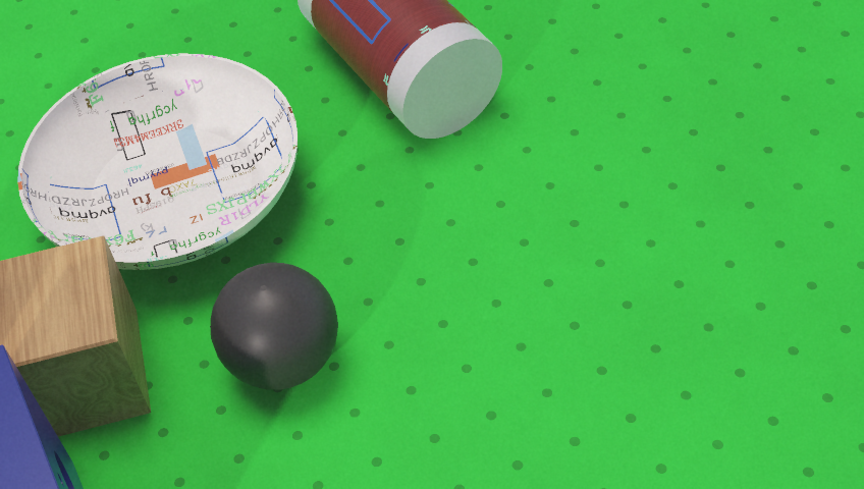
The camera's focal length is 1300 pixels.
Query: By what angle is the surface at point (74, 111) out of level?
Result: 61°
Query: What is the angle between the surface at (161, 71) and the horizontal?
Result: 63°
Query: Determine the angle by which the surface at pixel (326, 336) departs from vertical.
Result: 12°
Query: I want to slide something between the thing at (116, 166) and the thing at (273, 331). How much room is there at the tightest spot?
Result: 2.5 centimeters
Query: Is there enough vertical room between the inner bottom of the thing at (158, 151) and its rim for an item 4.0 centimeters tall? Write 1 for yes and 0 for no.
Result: 0
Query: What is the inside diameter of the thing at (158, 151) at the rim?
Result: 13.5 centimeters
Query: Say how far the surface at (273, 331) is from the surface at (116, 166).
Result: 17.6 centimeters
